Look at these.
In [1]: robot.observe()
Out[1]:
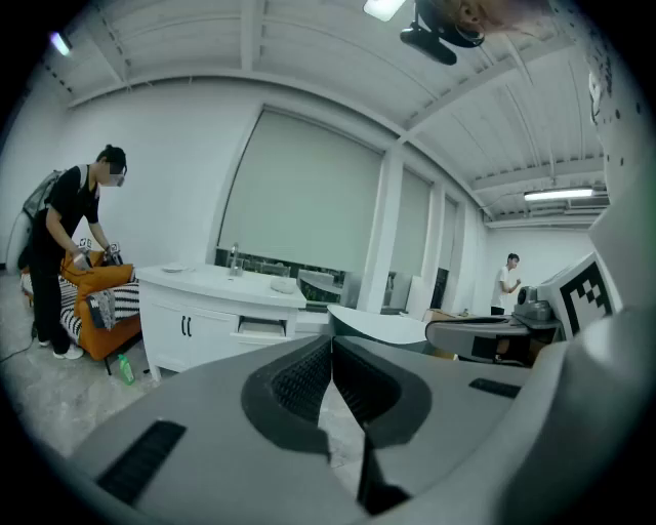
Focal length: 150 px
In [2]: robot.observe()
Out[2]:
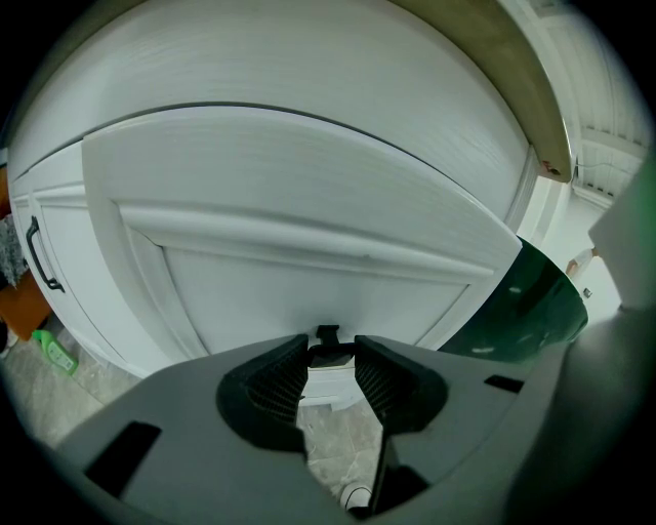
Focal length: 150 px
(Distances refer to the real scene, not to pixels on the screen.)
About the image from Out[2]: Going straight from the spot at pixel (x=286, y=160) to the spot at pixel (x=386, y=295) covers 0.09 m.
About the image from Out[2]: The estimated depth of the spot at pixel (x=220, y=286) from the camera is 0.08 m.
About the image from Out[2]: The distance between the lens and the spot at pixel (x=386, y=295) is 0.10 m.
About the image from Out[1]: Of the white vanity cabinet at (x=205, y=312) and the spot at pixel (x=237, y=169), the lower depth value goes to the white vanity cabinet at (x=205, y=312).
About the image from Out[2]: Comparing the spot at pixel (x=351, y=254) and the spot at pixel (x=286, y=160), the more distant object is the spot at pixel (x=351, y=254).
